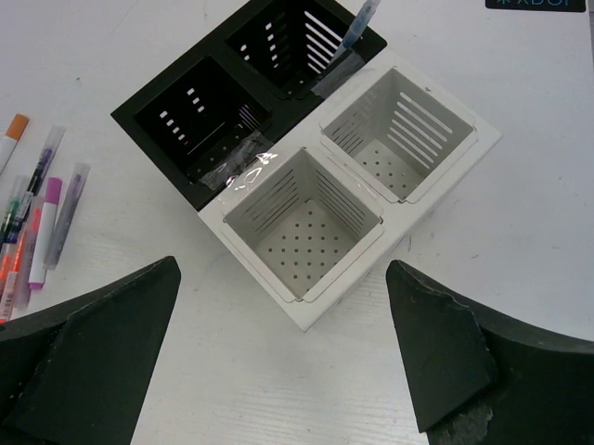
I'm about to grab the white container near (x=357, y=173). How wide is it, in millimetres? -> 105 millimetres
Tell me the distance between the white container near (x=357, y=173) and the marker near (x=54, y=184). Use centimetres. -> 34.5 centimetres
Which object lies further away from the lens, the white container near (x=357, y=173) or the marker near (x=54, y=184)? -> the marker
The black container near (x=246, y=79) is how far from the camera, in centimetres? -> 26.8 centimetres
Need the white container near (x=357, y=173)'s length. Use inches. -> 7.2 inches
